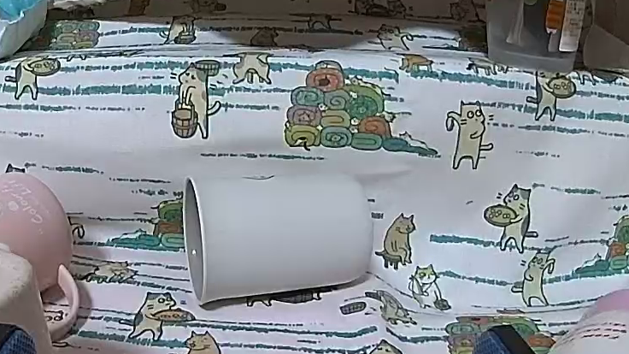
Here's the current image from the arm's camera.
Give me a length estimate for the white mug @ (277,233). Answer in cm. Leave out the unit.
13.3
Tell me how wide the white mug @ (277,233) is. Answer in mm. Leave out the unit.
73
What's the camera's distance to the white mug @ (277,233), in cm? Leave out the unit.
31.3
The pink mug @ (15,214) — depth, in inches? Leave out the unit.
11.7
